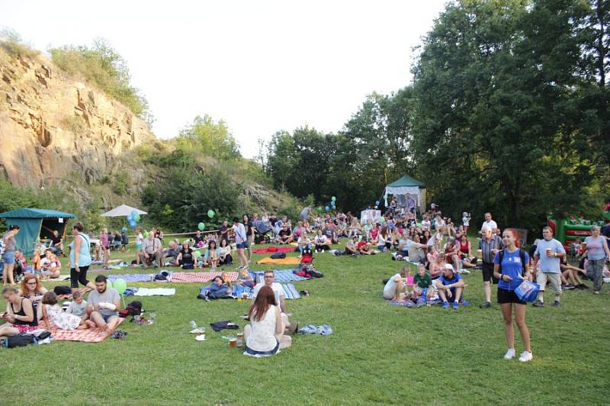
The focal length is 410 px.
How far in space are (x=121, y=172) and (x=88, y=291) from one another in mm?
21046

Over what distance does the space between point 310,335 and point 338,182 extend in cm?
3358

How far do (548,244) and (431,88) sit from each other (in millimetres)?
17976

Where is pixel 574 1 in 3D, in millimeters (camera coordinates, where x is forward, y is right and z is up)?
(16188, 10565, 7875)

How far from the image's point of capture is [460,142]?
79.4 feet

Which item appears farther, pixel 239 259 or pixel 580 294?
pixel 239 259

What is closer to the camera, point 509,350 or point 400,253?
point 509,350

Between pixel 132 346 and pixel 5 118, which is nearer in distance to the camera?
pixel 132 346

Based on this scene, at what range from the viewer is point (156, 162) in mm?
31625

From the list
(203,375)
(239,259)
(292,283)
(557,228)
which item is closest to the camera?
(203,375)

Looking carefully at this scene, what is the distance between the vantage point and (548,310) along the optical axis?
7.71m

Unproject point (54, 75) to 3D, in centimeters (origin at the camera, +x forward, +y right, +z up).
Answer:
(2605, -1580, 801)

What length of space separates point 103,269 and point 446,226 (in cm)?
1250

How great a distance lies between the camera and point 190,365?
509cm

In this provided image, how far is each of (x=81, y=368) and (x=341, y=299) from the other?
5.18m

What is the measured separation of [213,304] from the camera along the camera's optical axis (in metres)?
8.47

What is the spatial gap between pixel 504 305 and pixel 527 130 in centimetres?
1505

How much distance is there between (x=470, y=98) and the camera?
75.8 ft

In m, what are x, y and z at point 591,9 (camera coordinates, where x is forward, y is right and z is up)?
(15.98, 11.08, 7.48)

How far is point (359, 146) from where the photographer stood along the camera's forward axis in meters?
39.7

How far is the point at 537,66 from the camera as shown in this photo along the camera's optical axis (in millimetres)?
17922

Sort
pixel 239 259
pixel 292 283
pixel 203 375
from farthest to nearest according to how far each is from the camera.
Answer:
pixel 239 259
pixel 292 283
pixel 203 375

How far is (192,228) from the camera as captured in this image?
25.7 m
